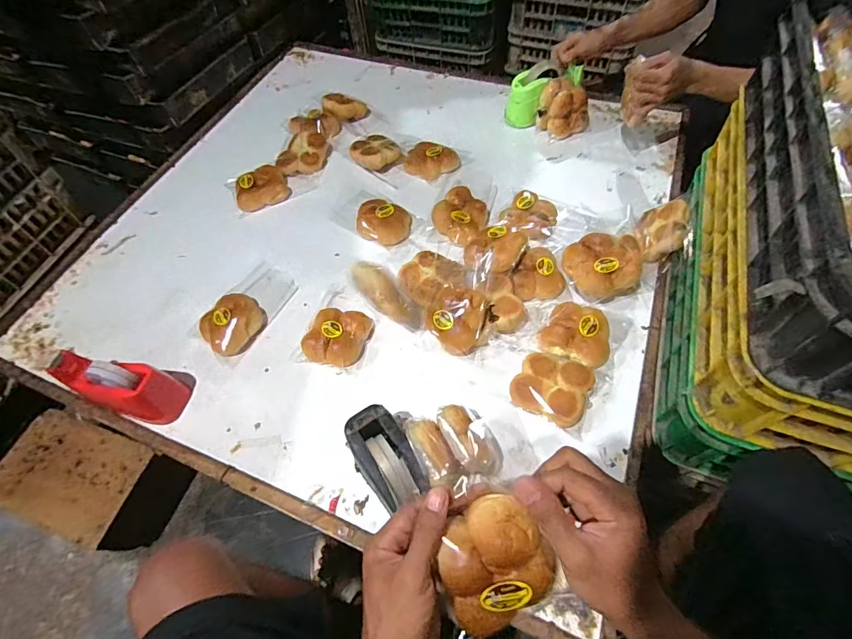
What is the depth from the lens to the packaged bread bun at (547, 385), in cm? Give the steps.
Opposite edges: (513, 378), (584, 413)
True size parallel to the image plane ≈ 12.8 cm
Apparent size = √((584 - 513)² + (413 - 378)²) = 79 px
Focal length ≈ 420 px
Depth = focal length × true size / apparent size = 420 × 12.8 / 79 = 68.1 cm
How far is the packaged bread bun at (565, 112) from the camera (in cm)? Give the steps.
Opposite edges: (562, 77), (562, 139)
True size parallel to the image plane ≈ 15.5 cm
Apparent size = 139 - 77 = 62 px
Depth = focal length × true size / apparent size = 420 × 15.5 / 62 = 105.0 cm
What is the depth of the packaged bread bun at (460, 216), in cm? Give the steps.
Opposite edges: (477, 198), (443, 235)
True size parallel to the image plane ≈ 10.6 cm
Apparent size = √((477 - 443)² + (235 - 198)²) = 50 px
Depth = focal length × true size / apparent size = 420 × 10.6 / 50 = 89.0 cm
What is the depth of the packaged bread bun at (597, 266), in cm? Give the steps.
Opposite edges: (561, 263), (643, 263)
True size parallel to the image plane ≈ 14.9 cm
Apparent size = 643 - 561 = 82 px
Depth = focal length × true size / apparent size = 420 × 14.9 / 82 = 76.3 cm
